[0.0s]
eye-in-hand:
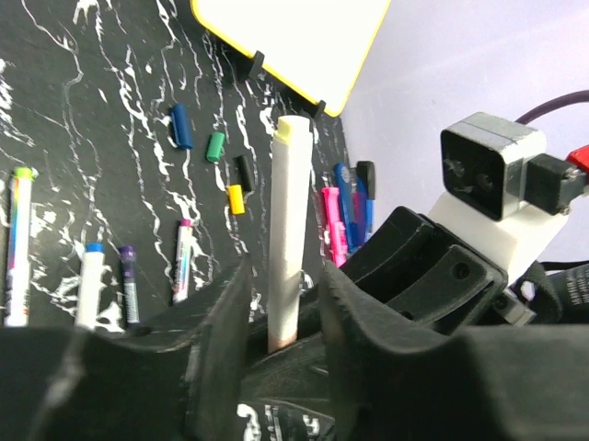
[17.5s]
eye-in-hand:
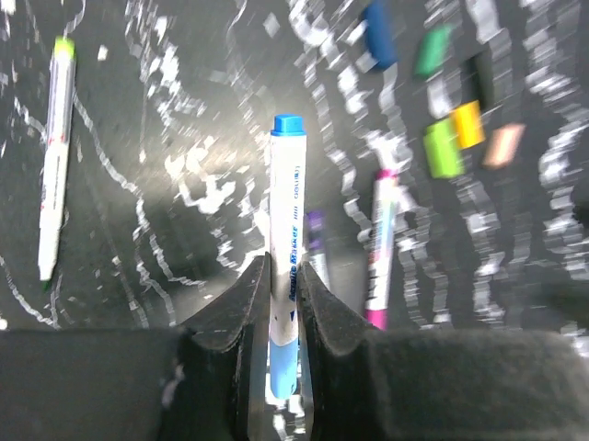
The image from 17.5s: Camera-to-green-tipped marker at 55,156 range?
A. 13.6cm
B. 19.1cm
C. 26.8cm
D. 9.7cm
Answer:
B. 19.1cm
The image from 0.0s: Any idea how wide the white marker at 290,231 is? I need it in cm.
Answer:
1.3cm
